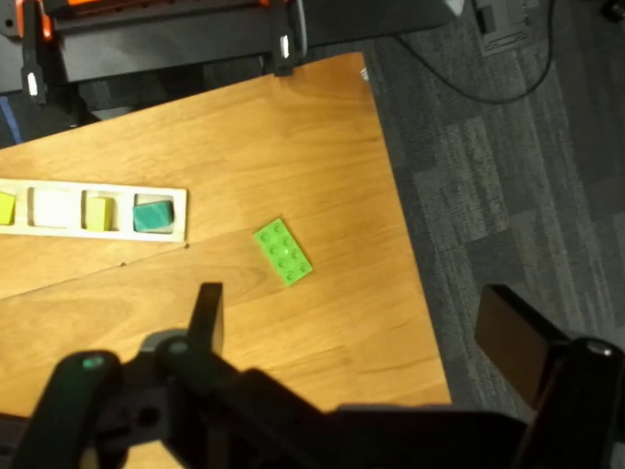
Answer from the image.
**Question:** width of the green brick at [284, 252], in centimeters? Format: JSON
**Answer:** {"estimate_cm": 3.4}

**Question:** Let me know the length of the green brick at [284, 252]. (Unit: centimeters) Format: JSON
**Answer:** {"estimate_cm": 6.5}

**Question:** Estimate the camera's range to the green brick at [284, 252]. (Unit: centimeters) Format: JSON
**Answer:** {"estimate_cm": 48.2}

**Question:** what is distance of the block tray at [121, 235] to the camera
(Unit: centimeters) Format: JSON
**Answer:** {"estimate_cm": 47.5}

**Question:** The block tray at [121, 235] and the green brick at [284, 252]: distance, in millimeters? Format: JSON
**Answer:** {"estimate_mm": 163}

